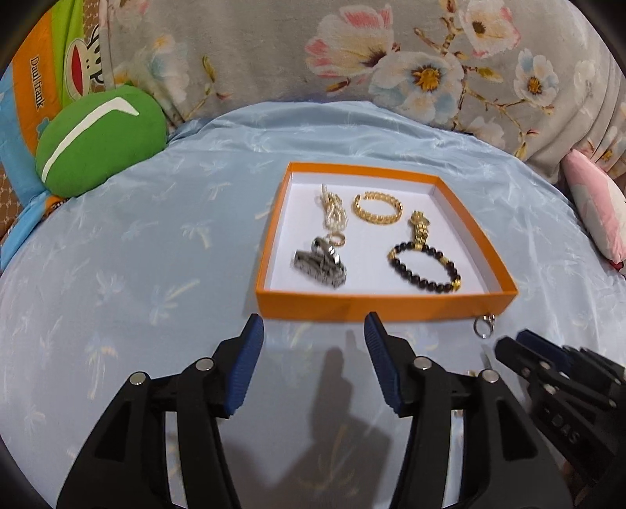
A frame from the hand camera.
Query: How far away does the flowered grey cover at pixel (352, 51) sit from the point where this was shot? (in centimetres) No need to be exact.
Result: roughly 35 cm
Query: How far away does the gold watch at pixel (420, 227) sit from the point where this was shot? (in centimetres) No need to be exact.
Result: roughly 24 cm
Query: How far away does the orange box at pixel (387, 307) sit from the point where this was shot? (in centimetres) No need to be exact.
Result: roughly 15 cm
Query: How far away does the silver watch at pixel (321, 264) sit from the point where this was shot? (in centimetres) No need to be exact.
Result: roughly 19 cm
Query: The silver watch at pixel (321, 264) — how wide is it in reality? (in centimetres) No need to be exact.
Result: roughly 4 cm
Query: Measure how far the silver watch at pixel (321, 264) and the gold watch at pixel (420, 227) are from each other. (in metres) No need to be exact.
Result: roughly 0.12 m
